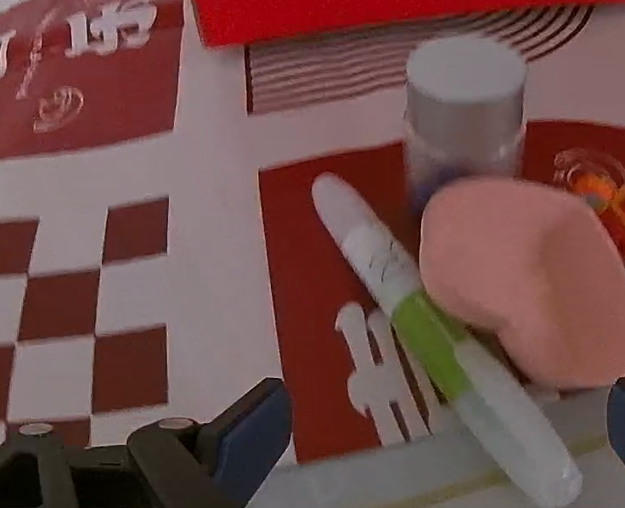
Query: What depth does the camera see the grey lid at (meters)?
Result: 0.179
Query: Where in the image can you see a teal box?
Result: Not visible.
